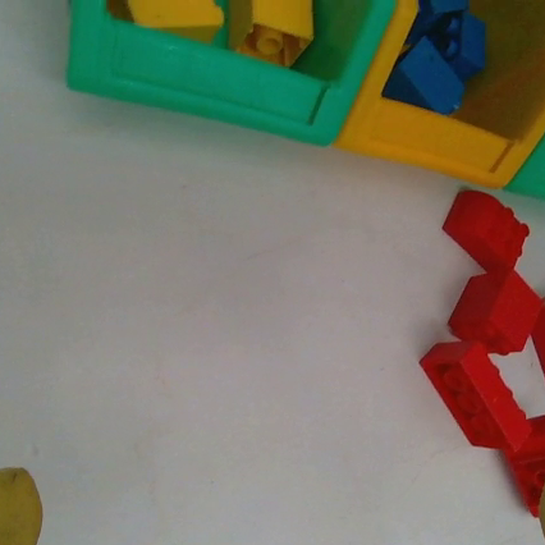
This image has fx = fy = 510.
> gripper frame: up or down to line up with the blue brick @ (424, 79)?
up
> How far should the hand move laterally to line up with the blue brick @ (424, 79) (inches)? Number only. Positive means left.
-2.9
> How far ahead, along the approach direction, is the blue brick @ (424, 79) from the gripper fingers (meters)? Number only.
0.228
